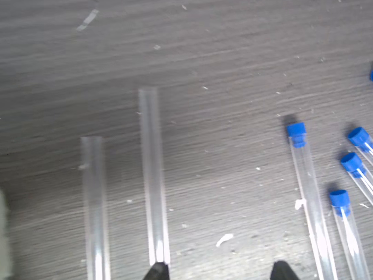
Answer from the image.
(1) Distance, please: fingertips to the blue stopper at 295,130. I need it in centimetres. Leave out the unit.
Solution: 14.2
